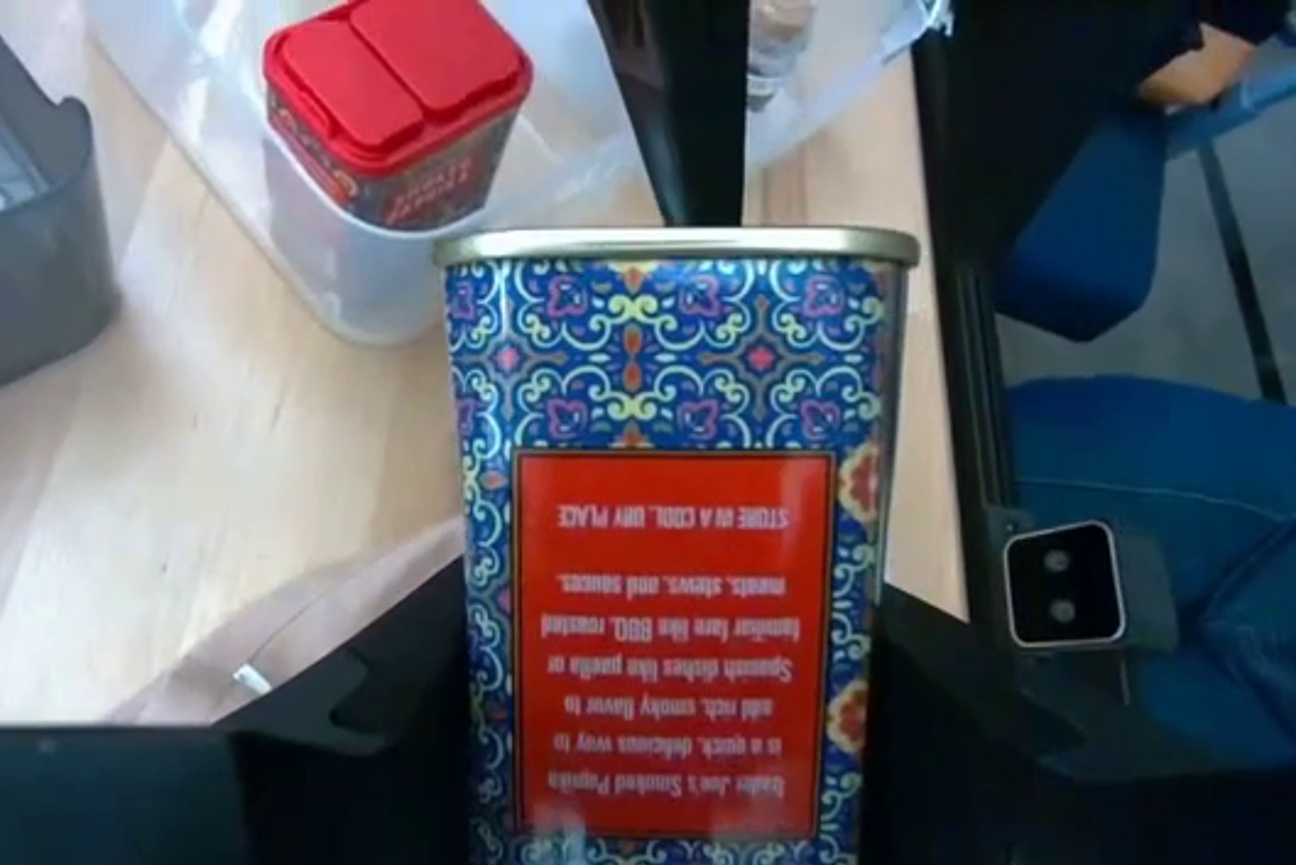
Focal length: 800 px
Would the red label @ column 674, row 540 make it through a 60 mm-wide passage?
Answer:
Yes.
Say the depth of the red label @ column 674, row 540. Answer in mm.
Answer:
Approx. 71 mm.
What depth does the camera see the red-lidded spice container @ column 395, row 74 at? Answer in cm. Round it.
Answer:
Approx. 22 cm.
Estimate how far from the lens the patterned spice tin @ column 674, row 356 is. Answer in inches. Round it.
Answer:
Approx. 3 in.
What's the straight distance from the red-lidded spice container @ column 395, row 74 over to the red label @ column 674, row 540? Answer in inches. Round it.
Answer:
Approx. 7 in.
